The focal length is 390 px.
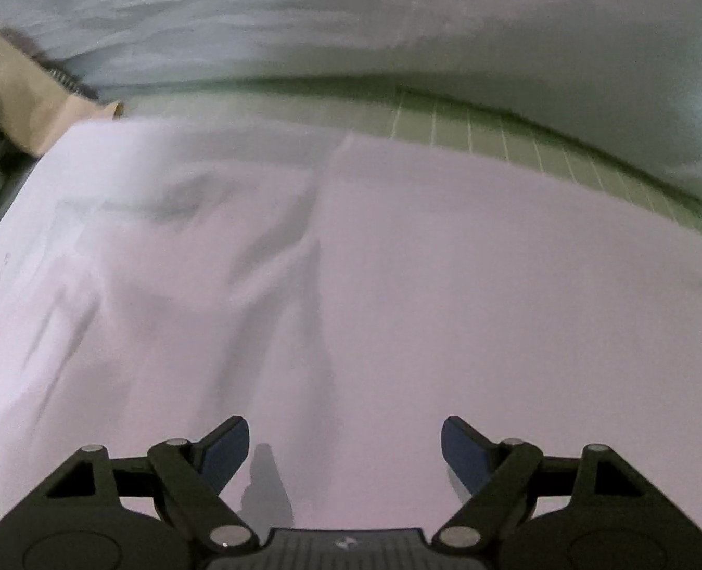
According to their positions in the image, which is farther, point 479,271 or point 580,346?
point 479,271

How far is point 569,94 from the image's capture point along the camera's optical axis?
0.333 meters

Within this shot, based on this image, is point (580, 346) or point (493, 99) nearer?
point (580, 346)

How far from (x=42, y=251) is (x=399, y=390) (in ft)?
0.919

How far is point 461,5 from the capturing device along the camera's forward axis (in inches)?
11.33

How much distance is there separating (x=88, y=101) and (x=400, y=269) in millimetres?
464

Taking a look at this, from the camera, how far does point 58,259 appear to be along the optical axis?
225 mm

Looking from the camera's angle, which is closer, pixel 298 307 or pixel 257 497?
pixel 257 497

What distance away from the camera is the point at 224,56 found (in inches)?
15.00

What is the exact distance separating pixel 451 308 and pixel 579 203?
0.171m

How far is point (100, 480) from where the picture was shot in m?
0.067

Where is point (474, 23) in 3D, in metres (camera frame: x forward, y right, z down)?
(0.298, 0.117, -0.255)

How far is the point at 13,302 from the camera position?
0.206 m

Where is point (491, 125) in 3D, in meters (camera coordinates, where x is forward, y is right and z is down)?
(0.387, 0.155, -0.181)

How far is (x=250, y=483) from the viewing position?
14.9 cm

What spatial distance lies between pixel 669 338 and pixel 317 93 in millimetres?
416

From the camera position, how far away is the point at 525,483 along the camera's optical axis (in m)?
0.072

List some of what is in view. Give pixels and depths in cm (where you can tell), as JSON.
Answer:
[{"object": "beige garment", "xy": [7, 94]}, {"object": "pale printed sheet", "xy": [397, 21], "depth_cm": 31.8}, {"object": "white garment", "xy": [397, 276], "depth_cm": 22.0}, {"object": "green gridded mat", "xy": [527, 141], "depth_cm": 37.6}]
